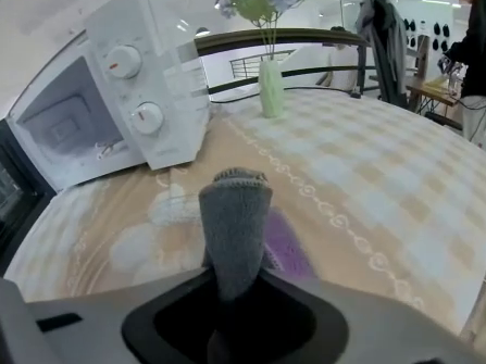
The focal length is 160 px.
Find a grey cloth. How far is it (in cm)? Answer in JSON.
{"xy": [236, 202], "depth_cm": 8.2}
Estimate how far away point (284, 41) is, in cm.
63.2
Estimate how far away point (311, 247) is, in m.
0.13
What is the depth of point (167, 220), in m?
0.18
